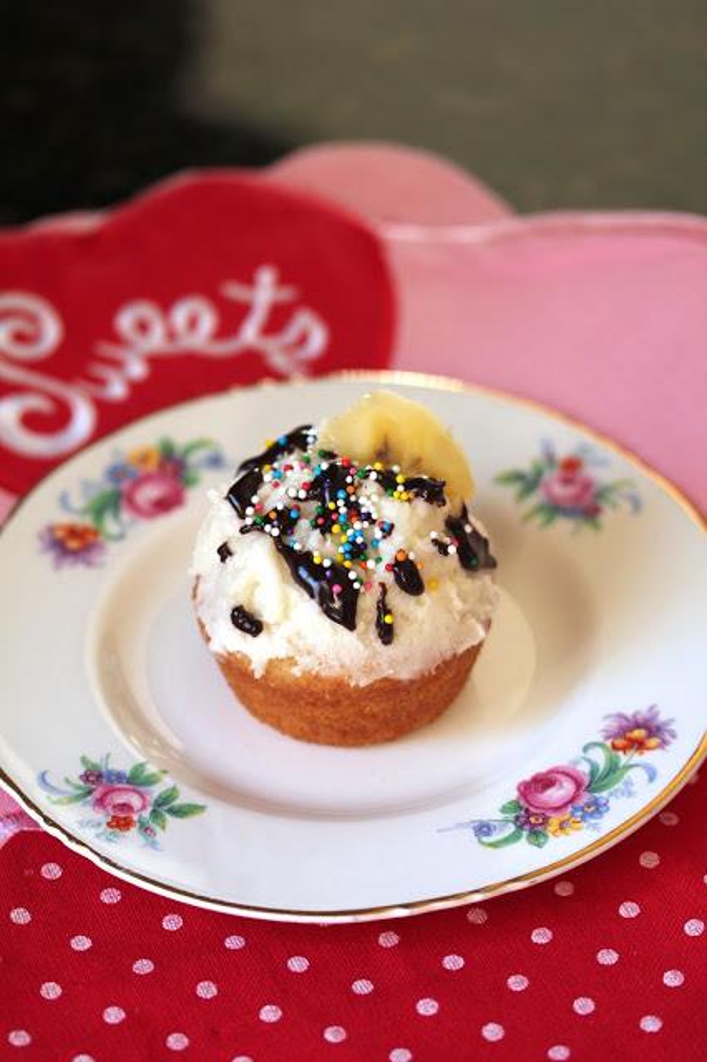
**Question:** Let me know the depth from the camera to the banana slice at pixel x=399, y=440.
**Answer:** Roughly 47.8 centimetres.

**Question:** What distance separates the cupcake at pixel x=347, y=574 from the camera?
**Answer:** Roughly 46.1 centimetres.

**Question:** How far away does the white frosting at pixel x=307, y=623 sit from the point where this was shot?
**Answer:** Roughly 46.2 centimetres.

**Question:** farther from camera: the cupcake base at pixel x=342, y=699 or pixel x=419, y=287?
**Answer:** Pixel x=419, y=287.

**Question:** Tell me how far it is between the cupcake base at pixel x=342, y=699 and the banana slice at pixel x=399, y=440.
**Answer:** Roughly 6.0 centimetres.

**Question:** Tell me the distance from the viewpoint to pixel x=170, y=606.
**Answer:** Roughly 51.7 centimetres.

